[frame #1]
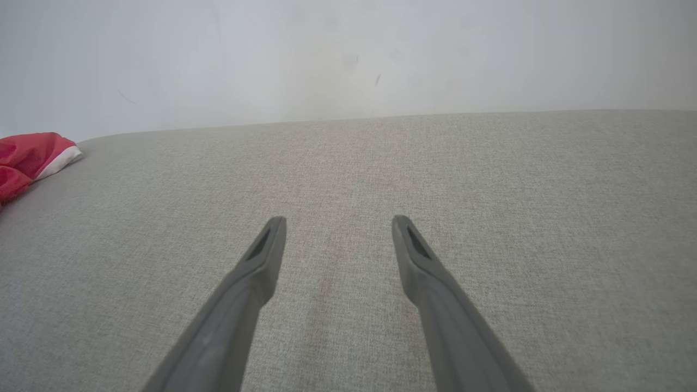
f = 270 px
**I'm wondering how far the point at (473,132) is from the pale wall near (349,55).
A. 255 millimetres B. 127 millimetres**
A

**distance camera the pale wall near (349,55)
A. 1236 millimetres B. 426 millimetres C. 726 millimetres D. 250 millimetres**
B

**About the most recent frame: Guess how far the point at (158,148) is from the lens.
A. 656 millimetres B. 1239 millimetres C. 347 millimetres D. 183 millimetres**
C

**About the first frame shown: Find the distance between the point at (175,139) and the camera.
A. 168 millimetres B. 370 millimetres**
B

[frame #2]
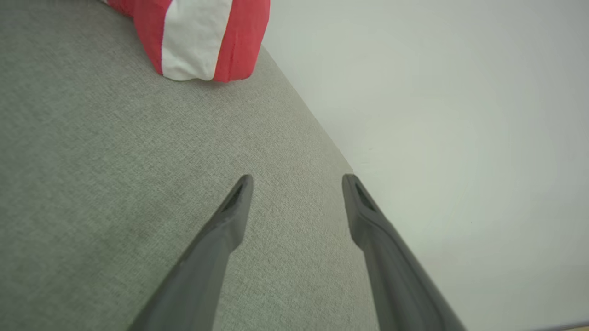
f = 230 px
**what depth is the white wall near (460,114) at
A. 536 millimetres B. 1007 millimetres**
A

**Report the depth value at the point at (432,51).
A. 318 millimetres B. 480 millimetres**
B

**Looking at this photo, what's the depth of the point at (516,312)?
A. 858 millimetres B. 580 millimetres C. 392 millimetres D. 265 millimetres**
A

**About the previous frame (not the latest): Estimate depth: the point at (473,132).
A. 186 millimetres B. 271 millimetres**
B

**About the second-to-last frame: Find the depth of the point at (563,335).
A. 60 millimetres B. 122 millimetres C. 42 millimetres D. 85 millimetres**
B

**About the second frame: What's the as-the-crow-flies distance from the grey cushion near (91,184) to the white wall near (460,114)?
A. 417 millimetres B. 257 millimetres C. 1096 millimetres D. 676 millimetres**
D

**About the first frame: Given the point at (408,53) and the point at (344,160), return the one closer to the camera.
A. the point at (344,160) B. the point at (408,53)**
A

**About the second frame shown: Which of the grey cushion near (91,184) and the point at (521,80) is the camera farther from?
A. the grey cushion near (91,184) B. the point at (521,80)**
B

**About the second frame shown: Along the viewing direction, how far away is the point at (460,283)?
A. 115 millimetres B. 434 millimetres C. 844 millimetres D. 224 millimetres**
C

